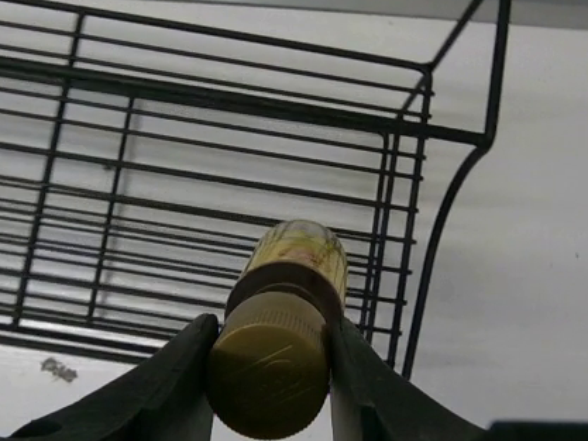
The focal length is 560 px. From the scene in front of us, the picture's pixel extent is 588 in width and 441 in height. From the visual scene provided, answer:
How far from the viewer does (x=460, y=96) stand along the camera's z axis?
48.1 cm

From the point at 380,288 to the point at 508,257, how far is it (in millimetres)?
112

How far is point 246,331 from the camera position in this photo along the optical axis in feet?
0.409

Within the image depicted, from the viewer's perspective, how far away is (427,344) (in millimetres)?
445

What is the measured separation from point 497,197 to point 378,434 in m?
0.431

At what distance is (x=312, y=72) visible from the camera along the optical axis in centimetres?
47.8

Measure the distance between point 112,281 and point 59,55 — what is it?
0.635 feet

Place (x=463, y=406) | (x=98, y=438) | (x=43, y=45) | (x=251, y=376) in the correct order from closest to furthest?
(x=98, y=438), (x=251, y=376), (x=463, y=406), (x=43, y=45)

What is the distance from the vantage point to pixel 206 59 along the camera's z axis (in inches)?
18.73

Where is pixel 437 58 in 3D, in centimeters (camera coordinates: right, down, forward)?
(8.3, -9.3, 32.6)

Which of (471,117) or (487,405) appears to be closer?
(487,405)

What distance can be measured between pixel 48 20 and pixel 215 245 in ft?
0.781

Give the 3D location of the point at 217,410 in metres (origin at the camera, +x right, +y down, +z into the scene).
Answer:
(-0.018, 0.044, 0.126)

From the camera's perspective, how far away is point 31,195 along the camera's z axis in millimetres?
449

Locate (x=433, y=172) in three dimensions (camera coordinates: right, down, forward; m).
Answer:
(0.117, -0.040, 0.469)

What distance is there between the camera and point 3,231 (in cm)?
44.3

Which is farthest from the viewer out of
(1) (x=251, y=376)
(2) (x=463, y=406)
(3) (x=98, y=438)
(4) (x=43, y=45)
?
(4) (x=43, y=45)

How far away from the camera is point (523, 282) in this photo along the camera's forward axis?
0.458 metres

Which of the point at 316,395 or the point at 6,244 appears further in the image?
the point at 6,244

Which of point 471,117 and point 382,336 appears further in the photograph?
point 471,117

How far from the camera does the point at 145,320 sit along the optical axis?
0.437 metres

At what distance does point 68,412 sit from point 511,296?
43.2 centimetres

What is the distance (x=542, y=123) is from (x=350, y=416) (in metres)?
0.455
